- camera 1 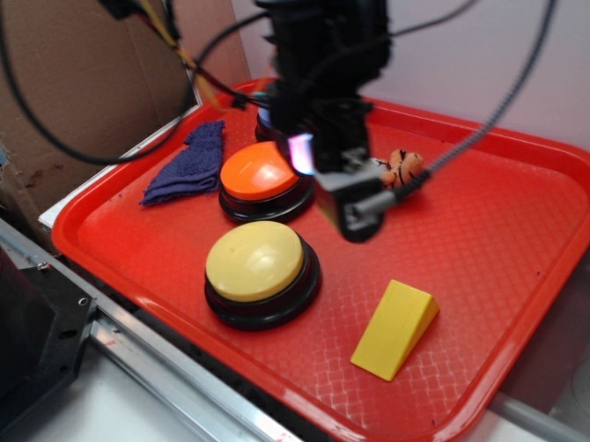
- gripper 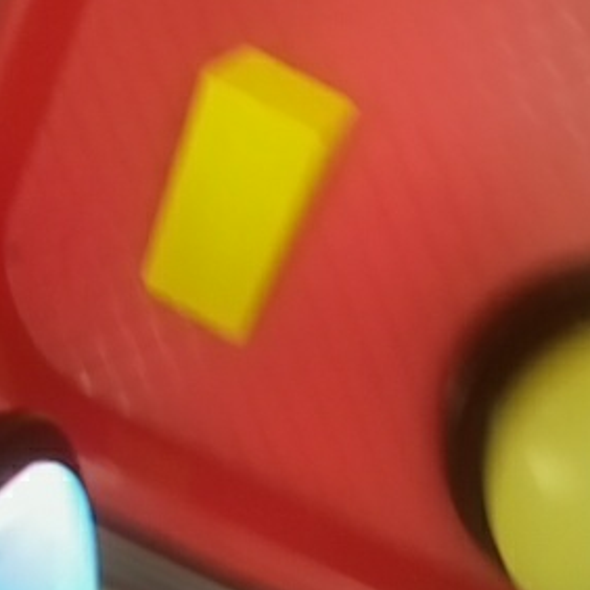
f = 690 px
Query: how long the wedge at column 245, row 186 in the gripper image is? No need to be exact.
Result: 6cm
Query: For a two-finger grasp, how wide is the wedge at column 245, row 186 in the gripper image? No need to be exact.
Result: 3cm
